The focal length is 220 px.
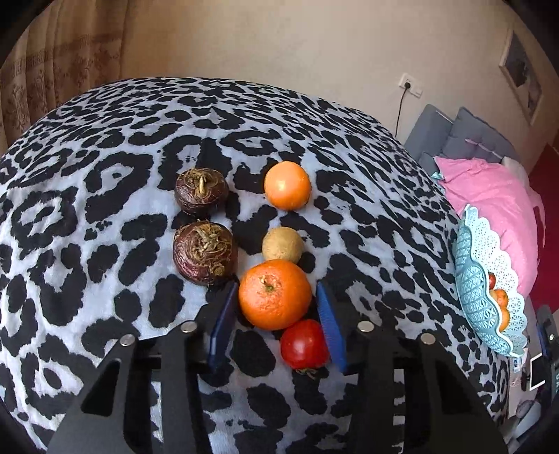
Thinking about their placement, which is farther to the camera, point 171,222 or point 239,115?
point 239,115

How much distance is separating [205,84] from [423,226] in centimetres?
41.3

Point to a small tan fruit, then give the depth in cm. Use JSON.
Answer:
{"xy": [283, 244], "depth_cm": 13.0}

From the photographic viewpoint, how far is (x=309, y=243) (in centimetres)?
16.2

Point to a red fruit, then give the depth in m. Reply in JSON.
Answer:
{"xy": [304, 345], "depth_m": 0.095}

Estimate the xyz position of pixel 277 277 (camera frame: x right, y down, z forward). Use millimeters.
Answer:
(0, 22, 102)

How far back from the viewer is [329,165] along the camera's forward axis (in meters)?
0.231

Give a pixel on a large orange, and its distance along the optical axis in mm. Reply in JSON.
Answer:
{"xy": [275, 294], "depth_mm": 99}

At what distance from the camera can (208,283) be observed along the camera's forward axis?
112 mm

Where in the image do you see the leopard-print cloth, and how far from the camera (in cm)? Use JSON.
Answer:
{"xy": [104, 210], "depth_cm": 12.5}

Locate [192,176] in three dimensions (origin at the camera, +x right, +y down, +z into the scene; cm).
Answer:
(-6.0, -3.8, 14.1)

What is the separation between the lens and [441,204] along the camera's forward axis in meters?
0.283

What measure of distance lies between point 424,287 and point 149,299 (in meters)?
0.225

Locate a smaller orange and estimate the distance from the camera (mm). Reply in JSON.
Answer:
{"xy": [286, 185], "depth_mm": 159}

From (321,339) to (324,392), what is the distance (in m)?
0.040

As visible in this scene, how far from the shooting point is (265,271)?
0.105 meters

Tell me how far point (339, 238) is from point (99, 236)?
7.33 inches

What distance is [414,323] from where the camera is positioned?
0.460 ft

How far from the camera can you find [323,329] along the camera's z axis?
0.316 ft

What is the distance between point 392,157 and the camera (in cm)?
32.1

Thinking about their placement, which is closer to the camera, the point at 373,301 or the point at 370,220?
the point at 373,301

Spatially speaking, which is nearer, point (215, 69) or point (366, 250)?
point (366, 250)
